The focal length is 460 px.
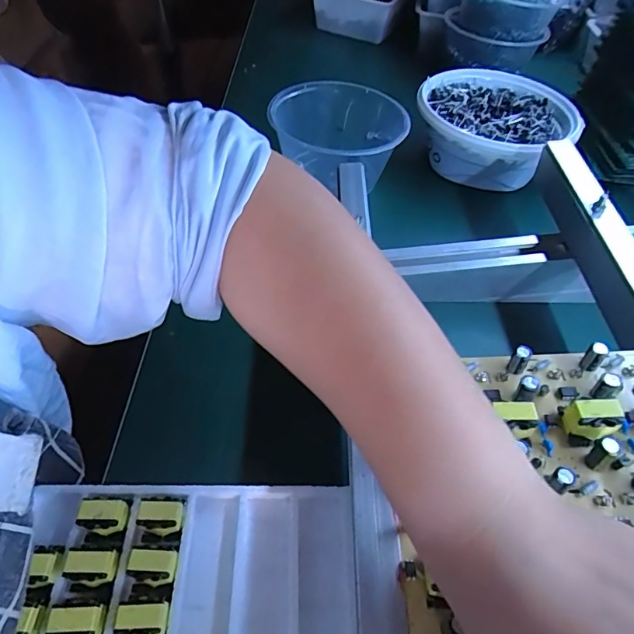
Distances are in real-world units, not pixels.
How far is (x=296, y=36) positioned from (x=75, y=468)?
103.8 centimetres

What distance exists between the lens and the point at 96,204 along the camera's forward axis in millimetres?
179

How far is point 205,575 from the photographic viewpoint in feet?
0.844

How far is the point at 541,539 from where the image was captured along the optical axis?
0.475 ft

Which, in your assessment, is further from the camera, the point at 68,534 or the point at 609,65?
the point at 609,65

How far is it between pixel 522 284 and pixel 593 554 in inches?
11.56

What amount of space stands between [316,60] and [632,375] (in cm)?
94.3

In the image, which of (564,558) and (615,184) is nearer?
(564,558)

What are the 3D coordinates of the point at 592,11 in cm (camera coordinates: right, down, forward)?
(48.6, -53.9, 80.3)

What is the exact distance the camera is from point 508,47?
0.612 m

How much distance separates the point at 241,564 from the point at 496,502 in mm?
172

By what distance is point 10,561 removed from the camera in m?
0.200

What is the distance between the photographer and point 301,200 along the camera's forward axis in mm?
220

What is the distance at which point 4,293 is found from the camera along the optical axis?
180 mm

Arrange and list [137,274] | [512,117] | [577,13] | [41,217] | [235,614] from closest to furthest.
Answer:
[41,217]
[137,274]
[235,614]
[512,117]
[577,13]

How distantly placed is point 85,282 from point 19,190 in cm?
4.2

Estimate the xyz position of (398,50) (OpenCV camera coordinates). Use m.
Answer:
(0.135, -0.443, 0.758)

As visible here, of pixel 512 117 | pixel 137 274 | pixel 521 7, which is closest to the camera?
pixel 137 274

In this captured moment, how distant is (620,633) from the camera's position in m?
0.129

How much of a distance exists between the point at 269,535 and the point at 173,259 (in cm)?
17.1

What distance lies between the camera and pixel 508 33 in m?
0.597

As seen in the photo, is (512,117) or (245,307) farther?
(512,117)

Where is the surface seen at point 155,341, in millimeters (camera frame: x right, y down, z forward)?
(-133, 20, 375)
